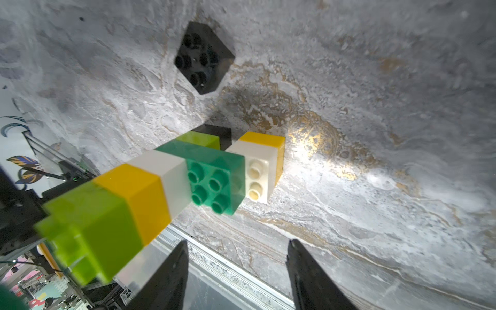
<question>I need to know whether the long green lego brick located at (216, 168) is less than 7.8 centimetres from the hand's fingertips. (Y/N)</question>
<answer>Y</answer>
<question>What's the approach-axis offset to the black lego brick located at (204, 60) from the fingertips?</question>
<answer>roughly 0.071 metres</answer>
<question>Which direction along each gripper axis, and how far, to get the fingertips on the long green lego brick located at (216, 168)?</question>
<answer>0.015 metres to the left, 0.035 metres up, 0.022 metres forward</answer>
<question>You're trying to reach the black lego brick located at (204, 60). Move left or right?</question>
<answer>left</answer>
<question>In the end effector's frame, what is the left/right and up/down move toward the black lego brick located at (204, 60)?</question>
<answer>0.026 metres to the left, 0.086 metres up</answer>
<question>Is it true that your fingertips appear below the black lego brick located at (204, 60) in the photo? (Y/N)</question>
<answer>Y</answer>
